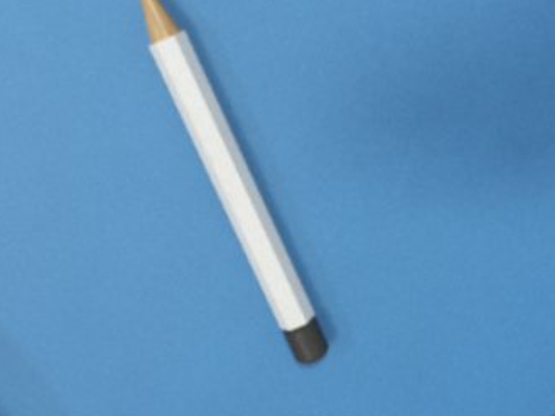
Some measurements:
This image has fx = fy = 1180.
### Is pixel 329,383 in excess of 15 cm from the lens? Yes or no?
Yes.

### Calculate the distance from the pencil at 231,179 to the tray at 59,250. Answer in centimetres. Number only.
4.1

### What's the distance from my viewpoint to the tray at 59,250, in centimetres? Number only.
25.0

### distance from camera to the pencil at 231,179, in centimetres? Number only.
23.9

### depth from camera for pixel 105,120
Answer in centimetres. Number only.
24.3

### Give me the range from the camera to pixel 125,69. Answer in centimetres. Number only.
24.1

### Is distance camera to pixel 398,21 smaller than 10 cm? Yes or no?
No.

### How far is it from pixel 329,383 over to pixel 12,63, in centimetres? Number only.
9.5

